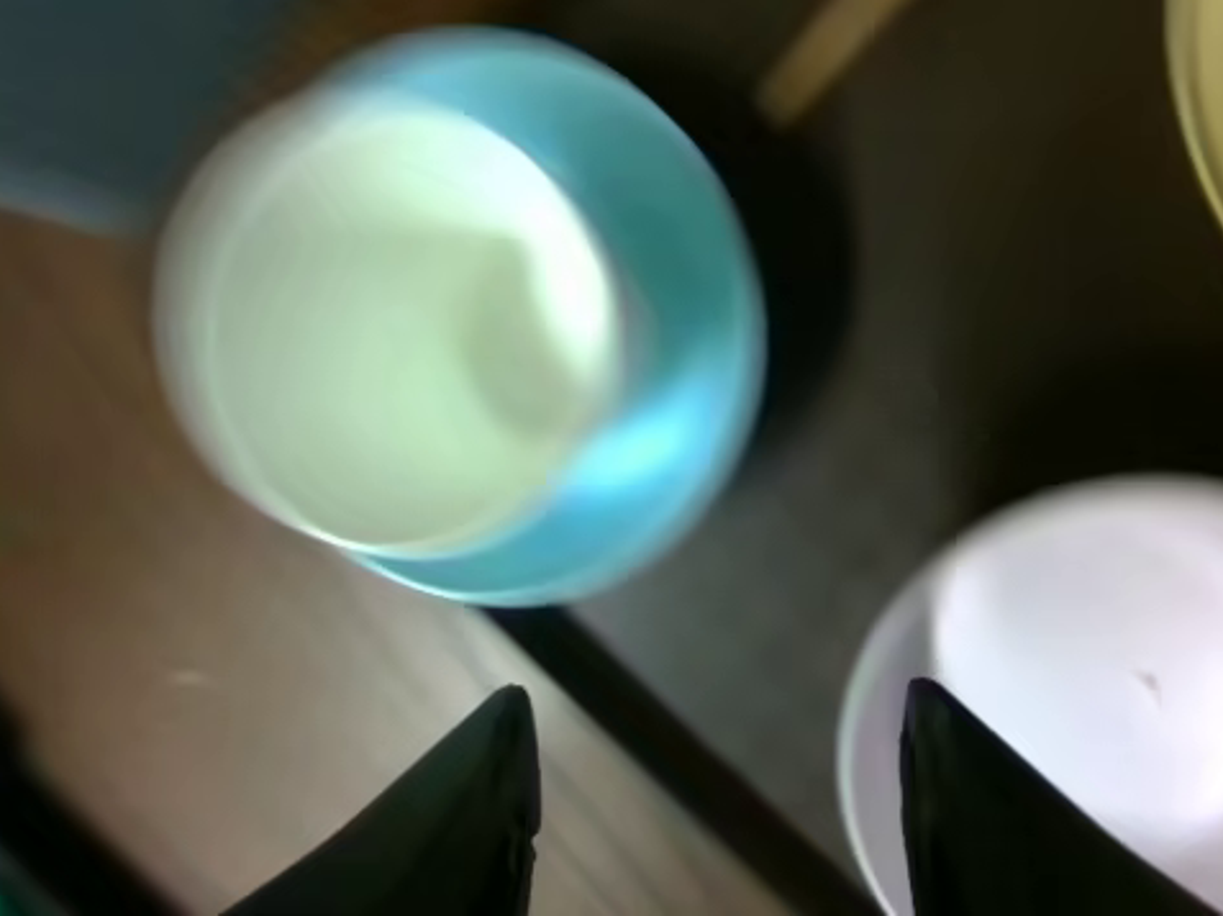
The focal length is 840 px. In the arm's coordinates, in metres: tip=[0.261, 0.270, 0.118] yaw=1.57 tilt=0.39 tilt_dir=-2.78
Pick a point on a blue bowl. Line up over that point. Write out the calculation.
Blue bowl: at (626, 168)
Going straight down, the gripper lands at: (773, 552)
Offset right in the picture ~ -0.028 m
Offset up in the picture ~ 0.087 m
Picture right, in the arm's axes = (cos(yaw), sin(yaw)) = (cos(1.57), sin(1.57)) = (0.001, 1.000)
Picture up, in the arm's axes = (-sin(yaw), cos(yaw)) = (-1.000, 0.001)
Move = offset right * picture right + offset up * picture up = -0.028 * (0.001, 1.000) + 0.087 * (-1.000, 0.001) = (-0.087, -0.028) m
New position = tip + move = (0.261, 0.270) + (-0.087, -0.028) = (0.174, 0.242) m
Distance to move = sqrt((-0.087)**2 + (-0.028)**2) = 0.091 m
Lined up already (within 0.02 m)? 0.091 >= 0.02, so no
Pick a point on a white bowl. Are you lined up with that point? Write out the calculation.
White bowl: at (1185, 645)
Going straight down, the gripper lands at: (773, 552)
Offset right in the picture ~ 0.094 m
Offset up in the picture ~ -0.015 m
Picture right, in the arm's axes = (cos(yaw), sin(yaw)) = (cos(1.57), sin(1.57)) = (0.001, 1.000)
Picture up, in the arm's axes = (-sin(yaw), cos(yaw)) = (-1.000, 0.001)
Move = offset right * picture right + offset up * picture up = 0.094 * (0.001, 1.000) + (-0.015) * (-1.000, 0.001) = (0.015, 0.094) m
New position = tip + move = (0.261, 0.270) + (0.015, 0.094) = (0.276, 0.364) m
Distance to move = sqrt(0.015**2 + 0.094**2) = 0.095 m
Lined up (within 0.02 m)? 0.095 >= 0.02, so no
